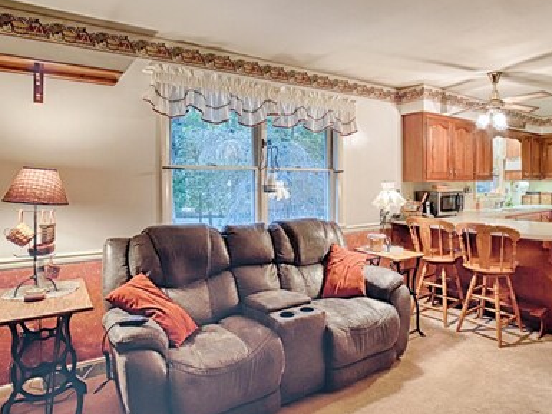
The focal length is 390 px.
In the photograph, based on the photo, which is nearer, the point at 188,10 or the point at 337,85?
the point at 188,10

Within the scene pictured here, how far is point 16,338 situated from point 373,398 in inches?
83.0

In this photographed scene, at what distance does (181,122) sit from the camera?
3580 mm

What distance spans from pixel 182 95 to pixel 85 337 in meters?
2.01

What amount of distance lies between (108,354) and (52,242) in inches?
32.7

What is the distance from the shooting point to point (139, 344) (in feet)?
7.20

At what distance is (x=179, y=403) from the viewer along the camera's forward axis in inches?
85.7

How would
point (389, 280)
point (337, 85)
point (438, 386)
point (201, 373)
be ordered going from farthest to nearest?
point (337, 85)
point (389, 280)
point (438, 386)
point (201, 373)

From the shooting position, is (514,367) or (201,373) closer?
(201,373)

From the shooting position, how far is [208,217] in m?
3.77

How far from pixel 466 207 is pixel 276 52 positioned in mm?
3679

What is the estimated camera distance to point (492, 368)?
2844 millimetres

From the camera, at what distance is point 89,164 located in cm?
317

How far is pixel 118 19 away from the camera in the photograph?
299cm

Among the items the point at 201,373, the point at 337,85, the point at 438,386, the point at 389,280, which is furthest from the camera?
the point at 337,85

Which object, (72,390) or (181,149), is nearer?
(72,390)

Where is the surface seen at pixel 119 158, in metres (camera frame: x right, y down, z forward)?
(-1.18, -0.39, 3.27)

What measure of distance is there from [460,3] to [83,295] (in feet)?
9.76

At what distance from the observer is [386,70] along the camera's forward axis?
4039 mm

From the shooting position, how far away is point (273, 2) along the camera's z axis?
254cm

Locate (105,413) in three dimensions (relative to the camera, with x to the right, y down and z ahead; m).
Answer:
(-1.03, 1.28, 2.71)

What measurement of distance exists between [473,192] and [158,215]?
4.53m

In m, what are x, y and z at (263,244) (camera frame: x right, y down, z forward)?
(-0.08, 0.30, 3.26)
